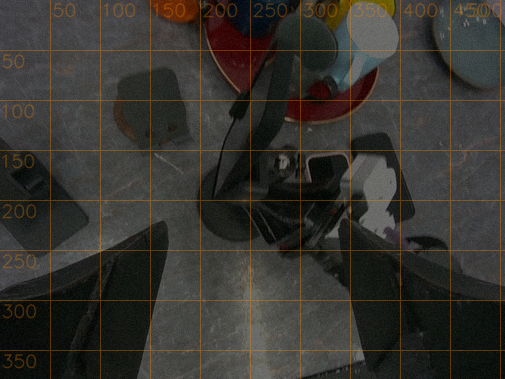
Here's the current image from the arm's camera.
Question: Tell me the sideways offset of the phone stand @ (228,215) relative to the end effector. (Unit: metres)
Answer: 0.034 to the left

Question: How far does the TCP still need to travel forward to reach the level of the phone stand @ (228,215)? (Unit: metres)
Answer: 0.156

